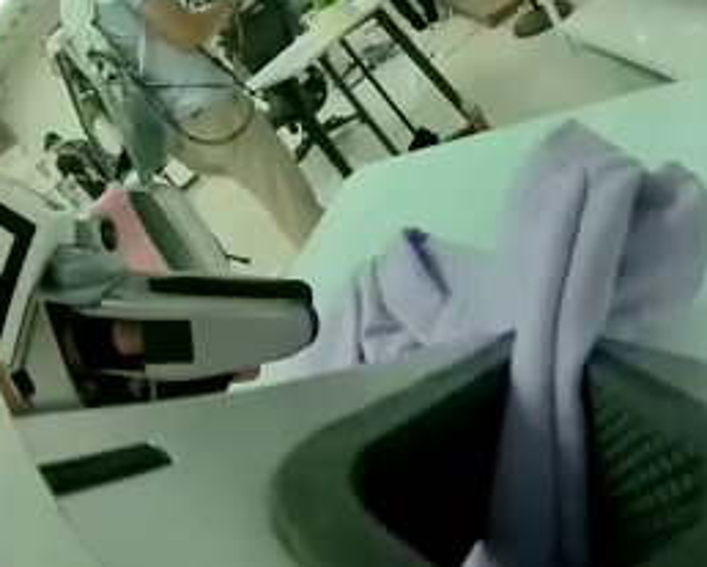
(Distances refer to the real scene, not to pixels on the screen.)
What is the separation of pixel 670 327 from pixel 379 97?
297.9 centimetres

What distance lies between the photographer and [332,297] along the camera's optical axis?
1.523ft

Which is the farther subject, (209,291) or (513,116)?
(513,116)

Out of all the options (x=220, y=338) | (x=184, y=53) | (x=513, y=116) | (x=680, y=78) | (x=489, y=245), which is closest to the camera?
(x=220, y=338)

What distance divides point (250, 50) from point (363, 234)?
2146 mm

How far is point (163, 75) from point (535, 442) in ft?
4.333

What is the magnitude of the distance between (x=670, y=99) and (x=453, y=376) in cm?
34.3

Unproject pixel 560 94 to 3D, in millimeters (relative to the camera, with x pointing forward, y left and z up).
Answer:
(1414, -805, 749)

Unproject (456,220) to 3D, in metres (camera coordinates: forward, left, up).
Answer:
(0.394, -0.095, 0.058)

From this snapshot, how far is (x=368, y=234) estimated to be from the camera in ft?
1.612

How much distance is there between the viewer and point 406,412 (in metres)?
0.078

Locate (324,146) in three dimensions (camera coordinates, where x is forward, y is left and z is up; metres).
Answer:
(1.719, 0.138, 0.544)

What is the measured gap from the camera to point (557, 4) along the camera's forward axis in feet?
6.074

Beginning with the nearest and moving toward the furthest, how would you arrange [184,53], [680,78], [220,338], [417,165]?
[220,338], [417,165], [680,78], [184,53]

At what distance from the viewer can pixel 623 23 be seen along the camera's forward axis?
109.4 centimetres

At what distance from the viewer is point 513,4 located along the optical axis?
219.6 cm

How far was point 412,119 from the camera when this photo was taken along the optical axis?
2.248 m

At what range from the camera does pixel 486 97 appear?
182.8 centimetres

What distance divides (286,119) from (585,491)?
2.652 metres

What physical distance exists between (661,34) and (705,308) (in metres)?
1.342

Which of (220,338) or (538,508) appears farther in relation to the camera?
(220,338)

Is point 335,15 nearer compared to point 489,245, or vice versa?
point 489,245

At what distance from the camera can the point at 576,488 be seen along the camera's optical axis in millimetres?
92
